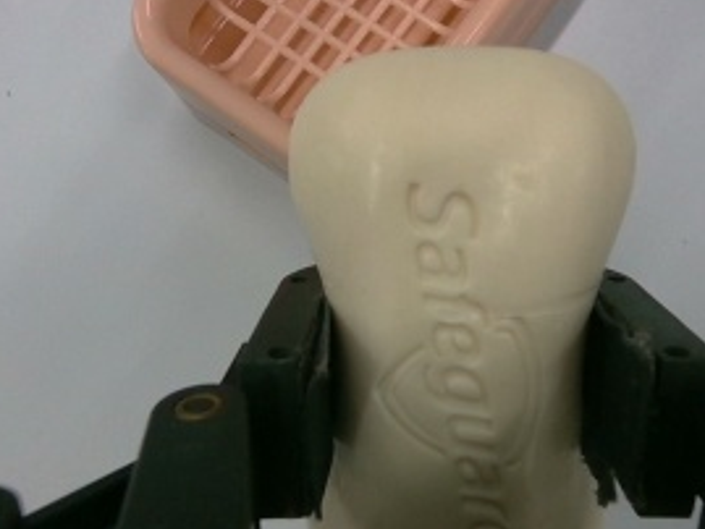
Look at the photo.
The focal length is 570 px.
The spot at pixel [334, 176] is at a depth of 7.3cm.
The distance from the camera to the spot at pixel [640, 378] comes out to 6.8cm.
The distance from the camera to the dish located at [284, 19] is 17.5cm.
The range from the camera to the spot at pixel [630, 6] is 16.7cm.
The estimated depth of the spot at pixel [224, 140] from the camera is 18.2cm.
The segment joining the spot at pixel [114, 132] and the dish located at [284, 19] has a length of 6.6cm.
